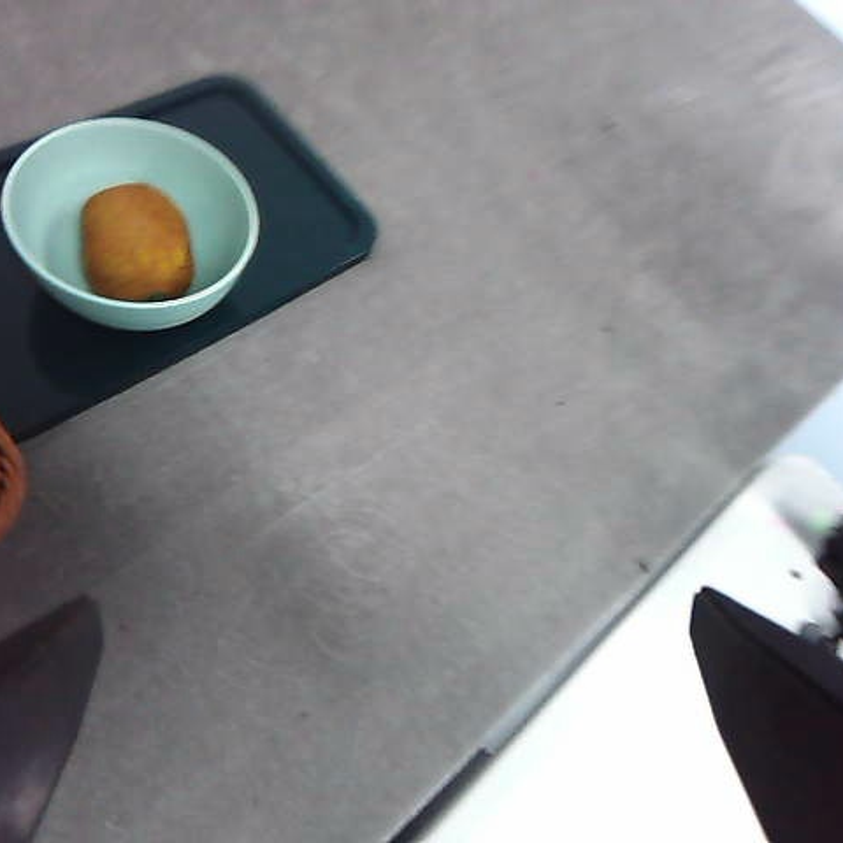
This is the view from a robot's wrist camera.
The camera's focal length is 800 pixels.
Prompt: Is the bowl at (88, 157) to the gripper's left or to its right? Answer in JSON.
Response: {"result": "left"}

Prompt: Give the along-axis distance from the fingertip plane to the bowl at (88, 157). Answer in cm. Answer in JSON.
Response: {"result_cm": 34.6}

